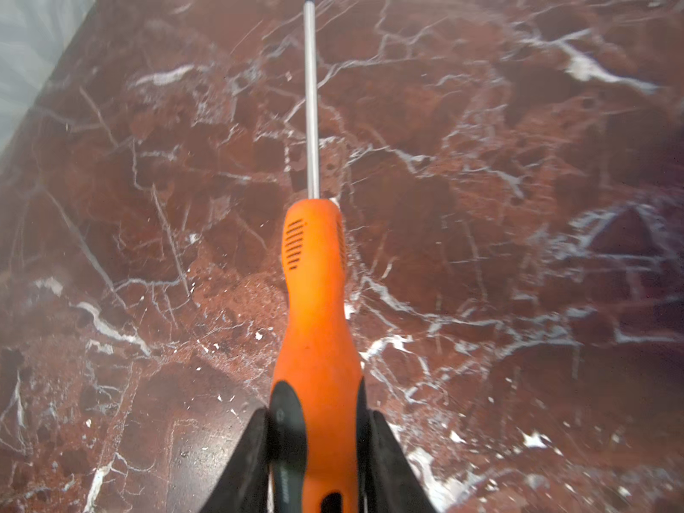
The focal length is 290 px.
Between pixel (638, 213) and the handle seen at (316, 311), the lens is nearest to the handle seen at (316, 311).
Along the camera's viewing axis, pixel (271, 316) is 25.9 centimetres out.
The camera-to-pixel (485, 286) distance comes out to 24.2 centimetres.
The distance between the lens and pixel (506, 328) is 23.2 centimetres.
